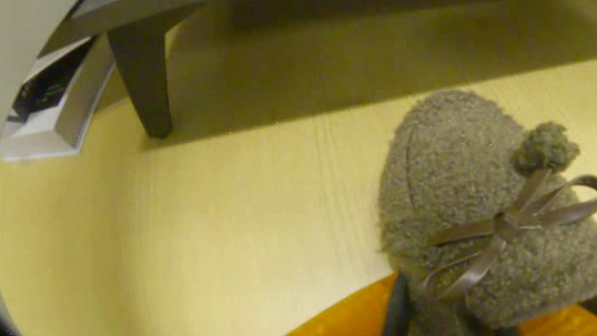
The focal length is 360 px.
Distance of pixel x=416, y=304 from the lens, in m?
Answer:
0.111 metres
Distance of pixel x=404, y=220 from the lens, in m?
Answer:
0.122 metres
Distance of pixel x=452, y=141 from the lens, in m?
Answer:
0.129 metres
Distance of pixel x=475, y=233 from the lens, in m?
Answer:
0.101 metres
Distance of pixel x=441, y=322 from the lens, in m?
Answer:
0.101 metres
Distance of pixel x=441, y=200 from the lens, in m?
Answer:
0.115 metres
